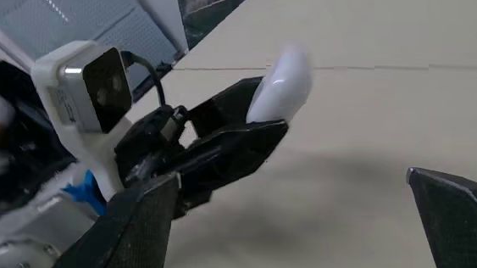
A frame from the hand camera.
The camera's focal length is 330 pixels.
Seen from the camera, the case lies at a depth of sixteen centimetres.
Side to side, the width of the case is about three centimetres.
